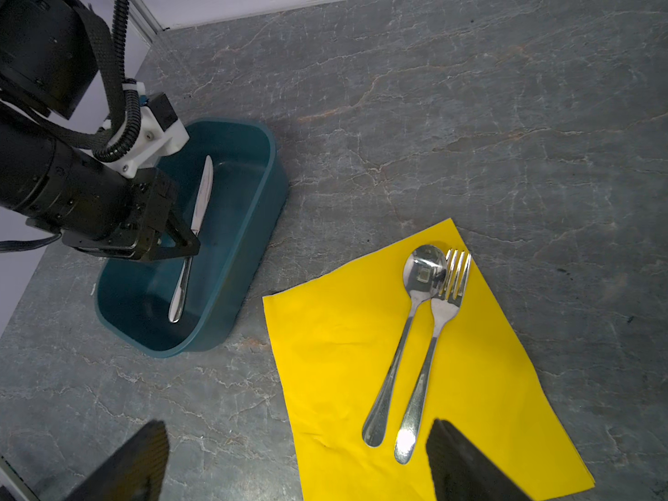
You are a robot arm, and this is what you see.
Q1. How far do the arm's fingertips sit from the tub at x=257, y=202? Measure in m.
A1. Approx. 0.223 metres

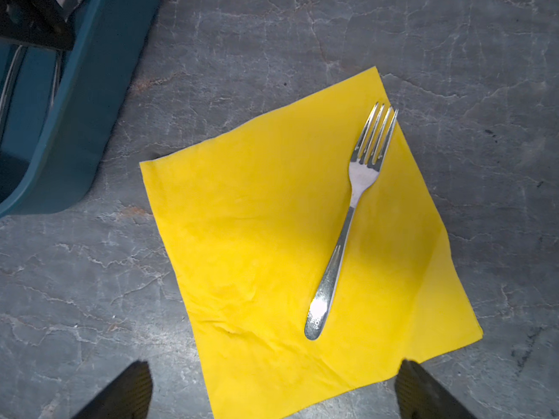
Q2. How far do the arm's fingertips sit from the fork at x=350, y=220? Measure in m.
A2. Approx. 0.137 metres

